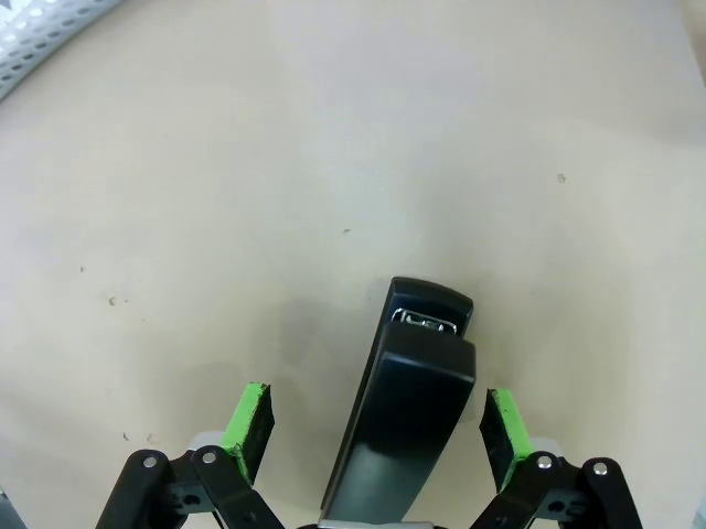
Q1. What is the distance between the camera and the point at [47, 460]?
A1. 24.4 cm

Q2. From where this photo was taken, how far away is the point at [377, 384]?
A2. 11.5 cm

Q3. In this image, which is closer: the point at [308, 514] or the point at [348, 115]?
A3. the point at [348, 115]

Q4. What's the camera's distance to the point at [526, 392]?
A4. 14.2 cm

